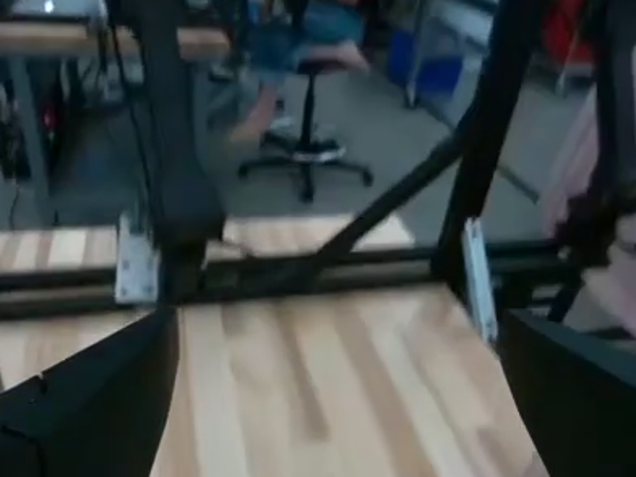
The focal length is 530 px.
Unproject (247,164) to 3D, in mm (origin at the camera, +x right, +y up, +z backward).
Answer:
(-351, 364, -2584)

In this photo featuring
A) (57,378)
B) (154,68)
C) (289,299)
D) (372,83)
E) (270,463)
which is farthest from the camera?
(372,83)

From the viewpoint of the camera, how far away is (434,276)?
30.68 inches

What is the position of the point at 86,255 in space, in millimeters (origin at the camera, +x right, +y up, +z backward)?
(-297, -22, -659)

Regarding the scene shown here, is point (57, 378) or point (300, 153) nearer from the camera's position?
point (57, 378)

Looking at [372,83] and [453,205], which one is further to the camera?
[372,83]

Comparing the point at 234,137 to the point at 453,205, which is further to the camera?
the point at 234,137

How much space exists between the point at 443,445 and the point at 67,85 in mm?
2064

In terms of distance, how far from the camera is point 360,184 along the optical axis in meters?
2.69

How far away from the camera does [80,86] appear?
84.24 inches

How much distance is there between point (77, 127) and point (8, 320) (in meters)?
1.84

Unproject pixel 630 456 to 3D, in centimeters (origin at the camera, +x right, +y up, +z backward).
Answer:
(4.3, -3.0, -7.3)

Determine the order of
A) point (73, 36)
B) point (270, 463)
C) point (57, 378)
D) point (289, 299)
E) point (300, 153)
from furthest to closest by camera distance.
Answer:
1. point (300, 153)
2. point (73, 36)
3. point (289, 299)
4. point (270, 463)
5. point (57, 378)

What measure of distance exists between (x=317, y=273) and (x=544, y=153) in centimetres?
250.9

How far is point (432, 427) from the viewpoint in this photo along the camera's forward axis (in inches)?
22.28

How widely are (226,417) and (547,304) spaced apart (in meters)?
0.57

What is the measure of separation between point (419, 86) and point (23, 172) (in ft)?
8.07

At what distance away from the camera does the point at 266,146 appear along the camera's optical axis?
2.80 m

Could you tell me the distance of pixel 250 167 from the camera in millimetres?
2589

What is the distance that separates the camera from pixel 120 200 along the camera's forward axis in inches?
74.82

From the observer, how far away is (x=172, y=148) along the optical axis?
56.4cm

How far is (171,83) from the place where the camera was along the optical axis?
1.839ft
